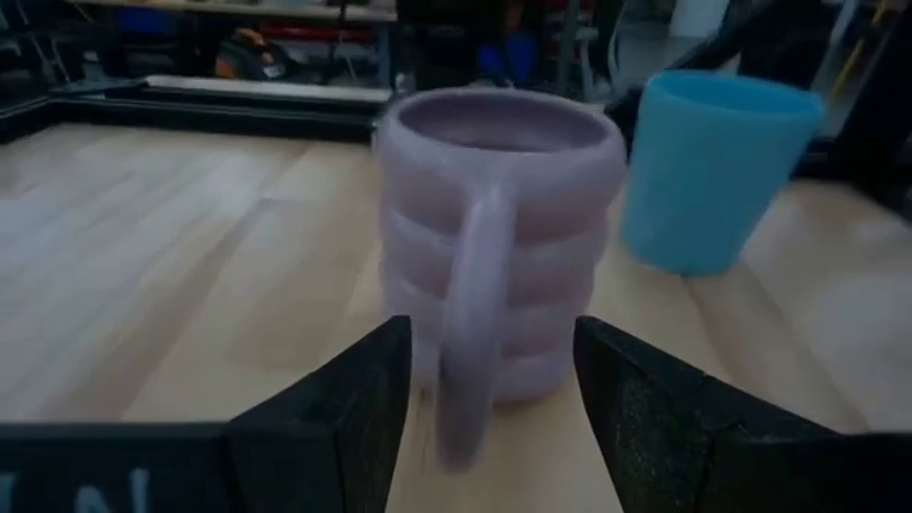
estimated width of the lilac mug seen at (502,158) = 76mm
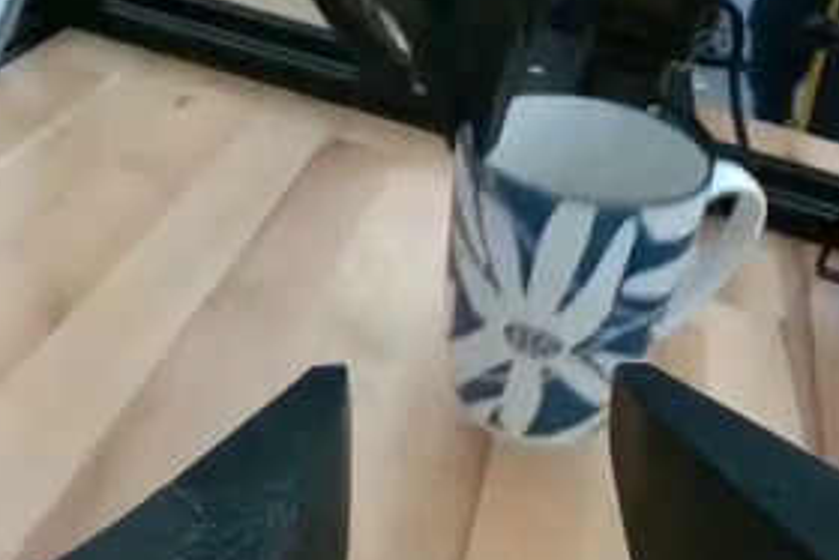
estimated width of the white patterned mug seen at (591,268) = 122mm
